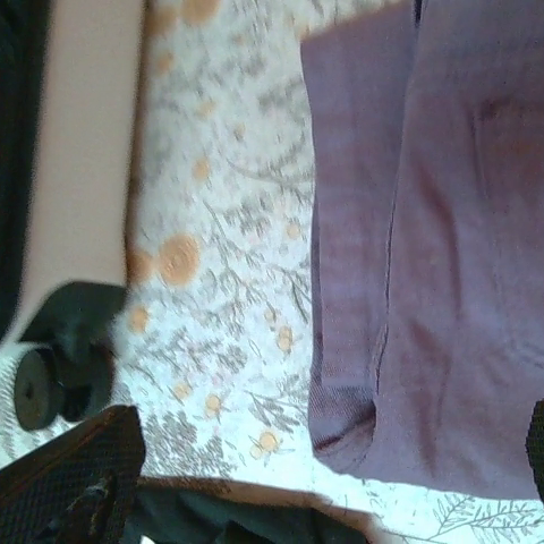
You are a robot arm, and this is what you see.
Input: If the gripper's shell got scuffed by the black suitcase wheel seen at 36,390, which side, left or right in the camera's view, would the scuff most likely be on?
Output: left
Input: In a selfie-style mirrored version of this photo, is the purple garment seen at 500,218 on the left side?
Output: yes
